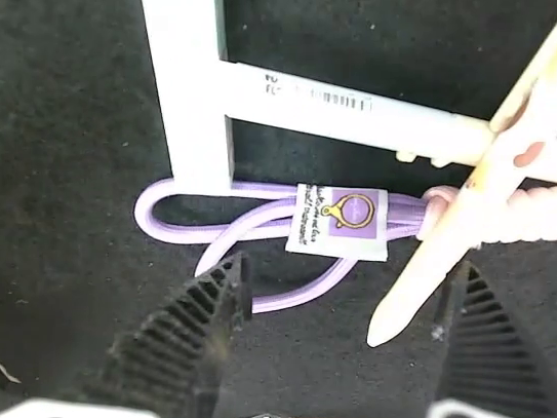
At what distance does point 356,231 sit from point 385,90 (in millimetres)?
43

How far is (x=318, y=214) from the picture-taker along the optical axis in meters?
0.149

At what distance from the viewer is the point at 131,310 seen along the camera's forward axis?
208mm

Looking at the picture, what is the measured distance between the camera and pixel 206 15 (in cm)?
10.6

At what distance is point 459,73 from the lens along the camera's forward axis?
0.423ft

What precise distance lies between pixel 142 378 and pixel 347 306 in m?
0.126

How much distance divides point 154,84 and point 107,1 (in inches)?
0.97

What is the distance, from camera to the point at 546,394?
7.9 centimetres

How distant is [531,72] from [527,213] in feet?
0.144

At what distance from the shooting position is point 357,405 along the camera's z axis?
0.840ft

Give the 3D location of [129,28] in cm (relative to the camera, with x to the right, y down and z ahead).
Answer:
(-4.0, -4.9, 12.6)

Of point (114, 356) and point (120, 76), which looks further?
point (120, 76)

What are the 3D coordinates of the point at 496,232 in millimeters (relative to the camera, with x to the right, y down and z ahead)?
(66, 7, 140)

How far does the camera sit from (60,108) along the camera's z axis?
143 mm

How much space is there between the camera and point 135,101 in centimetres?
14.0

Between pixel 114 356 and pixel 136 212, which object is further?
pixel 136 212

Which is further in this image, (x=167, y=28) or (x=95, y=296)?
(x=95, y=296)

